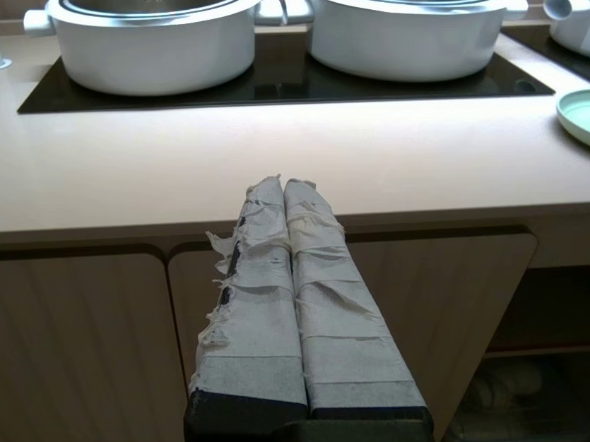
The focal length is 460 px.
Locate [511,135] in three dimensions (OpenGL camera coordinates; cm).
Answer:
(28.3, 11.4, -64.6)

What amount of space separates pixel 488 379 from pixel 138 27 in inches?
40.78

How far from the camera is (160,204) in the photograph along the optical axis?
48.3 cm

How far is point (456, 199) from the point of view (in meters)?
0.516

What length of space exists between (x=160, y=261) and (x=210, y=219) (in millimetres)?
69

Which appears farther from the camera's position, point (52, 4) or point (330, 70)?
point (330, 70)

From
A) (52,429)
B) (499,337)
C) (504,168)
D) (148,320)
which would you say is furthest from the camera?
(499,337)

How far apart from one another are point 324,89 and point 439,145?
22.3 centimetres

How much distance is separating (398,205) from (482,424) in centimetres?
76.4

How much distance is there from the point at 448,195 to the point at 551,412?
82.4 cm

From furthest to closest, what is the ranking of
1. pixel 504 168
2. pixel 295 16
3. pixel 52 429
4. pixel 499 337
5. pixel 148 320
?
pixel 499 337 → pixel 295 16 → pixel 52 429 → pixel 504 168 → pixel 148 320

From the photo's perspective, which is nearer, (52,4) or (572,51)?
(52,4)

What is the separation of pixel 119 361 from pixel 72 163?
10.03 inches

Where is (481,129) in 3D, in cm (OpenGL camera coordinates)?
(24.8, 12.3, -65.5)

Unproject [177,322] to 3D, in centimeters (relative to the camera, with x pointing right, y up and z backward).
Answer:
(-13.8, -11.9, -53.3)

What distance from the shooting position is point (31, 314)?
49.7 centimetres

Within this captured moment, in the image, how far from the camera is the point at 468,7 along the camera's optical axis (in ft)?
2.306

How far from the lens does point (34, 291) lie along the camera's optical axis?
47.6cm

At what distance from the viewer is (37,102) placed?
67.9cm

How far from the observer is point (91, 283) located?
477 millimetres

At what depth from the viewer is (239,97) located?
2.348 feet

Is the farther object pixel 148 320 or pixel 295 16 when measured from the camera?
pixel 295 16

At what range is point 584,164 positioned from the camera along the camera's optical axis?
58.8 cm
